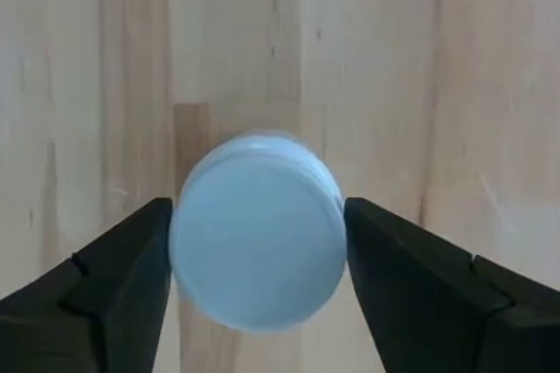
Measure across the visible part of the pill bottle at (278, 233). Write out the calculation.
Actual size ≈ 3.4 cm
Opposite edges: (169, 233), (345, 233)
Size in pixels = 345 - 169 = 176 px
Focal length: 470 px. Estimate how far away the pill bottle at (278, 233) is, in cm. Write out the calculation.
Distance = focal length · actual size / size in pixels = 470 · 3.4 / 176 = 9.1 cm
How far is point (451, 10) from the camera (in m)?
0.15
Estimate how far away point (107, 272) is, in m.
0.07
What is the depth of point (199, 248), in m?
0.09
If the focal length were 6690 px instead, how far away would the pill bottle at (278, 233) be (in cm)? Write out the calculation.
Distance = focal length · actual size / size in pixels = 6690 · 3.4 / 176 = 129.2 cm
